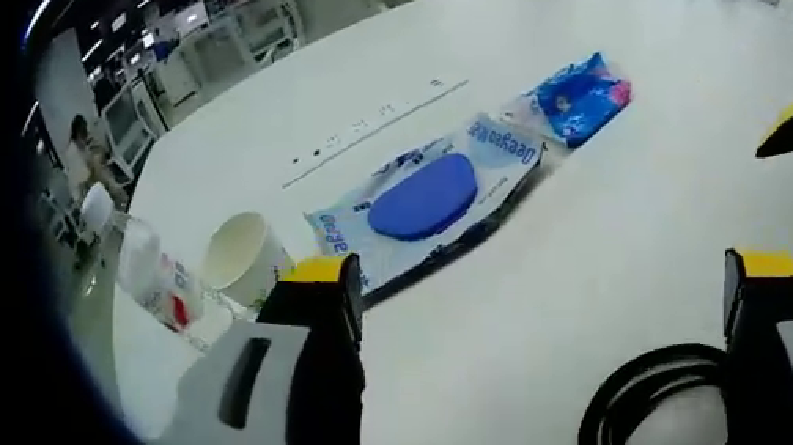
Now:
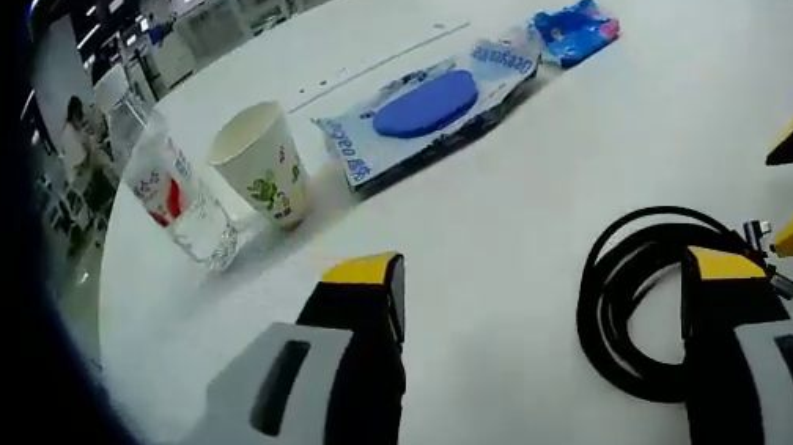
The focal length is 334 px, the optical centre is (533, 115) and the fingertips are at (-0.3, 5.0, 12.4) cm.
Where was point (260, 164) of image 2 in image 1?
[257, 288]
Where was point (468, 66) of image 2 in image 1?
[465, 149]
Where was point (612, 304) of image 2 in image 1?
[613, 428]
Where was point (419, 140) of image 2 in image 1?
[417, 246]
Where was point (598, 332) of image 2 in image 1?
out of view
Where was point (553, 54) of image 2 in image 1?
[558, 132]
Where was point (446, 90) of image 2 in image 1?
[443, 182]
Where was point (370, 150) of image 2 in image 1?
[367, 253]
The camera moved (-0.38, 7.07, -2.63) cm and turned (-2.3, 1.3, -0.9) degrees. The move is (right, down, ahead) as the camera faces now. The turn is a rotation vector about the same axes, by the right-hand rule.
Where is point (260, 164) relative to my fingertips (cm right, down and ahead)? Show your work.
Match in image 1: (257, 288)
Lens distortion: too large to triangulate
Estimated depth ≈ 16.5 cm
Right of the camera ≈ -18.2 cm
Down from the camera ≈ 3.2 cm
Offset = (right, down, depth) − fingertips = (-18.2, 3.2, 16.5) − (-0.3, 5.0, 12.4) = (-17.9, -1.8, 4.1) cm
Would the fingertips close on that exact spot? no
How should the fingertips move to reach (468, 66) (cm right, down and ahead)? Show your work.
Match in image 1: (465, 149)
Lens distortion: small
Without the rotation = (465, 149) rotated by (2.3, -1.3, 0.9) degrees = (457, 135)
Parallax in y = 135 − 66 = 69 px
Pixels from centre = 135 − 115 = 20 px
Depth = (focal length × move down − pixels from centre × move ahead) / parallax = (334 × 7.07 − 20 × (-2.63)) / 69 = (2361.38 − (-52.6)) / 69 = 2413.98 / 69 = 35.0 cm
Right of the camera = (x − centre x) × depth / focal length = (468 − 533) × 35.0 / 334 = -6.8 cm
Down from the camera = (y − centre y) × depth / focal length = (66 − 115) × 35.0 / 334 = -5.1 cm
Offset = (right, down, depth) − fingertips = (-6.8, -5.1, 35.0) − (-0.3, 5.0, 12.4) = (-6.5, -10.1, 22.6) cm
Would the fingertips close on that exact spot? no
